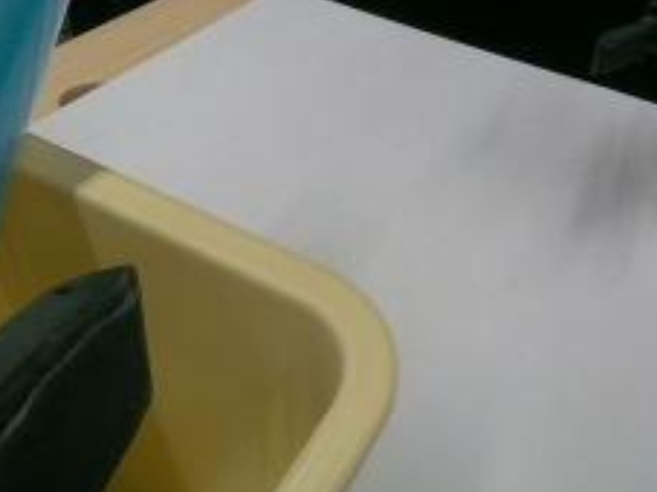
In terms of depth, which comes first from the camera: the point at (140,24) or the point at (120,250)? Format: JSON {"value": "point at (120,250)"}
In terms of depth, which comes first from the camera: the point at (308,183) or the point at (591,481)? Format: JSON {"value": "point at (591,481)"}
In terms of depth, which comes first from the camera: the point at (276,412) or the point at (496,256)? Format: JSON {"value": "point at (276,412)"}
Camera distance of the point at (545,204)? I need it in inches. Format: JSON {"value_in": 16.8}
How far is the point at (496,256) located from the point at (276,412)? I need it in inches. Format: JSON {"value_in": 9.5}
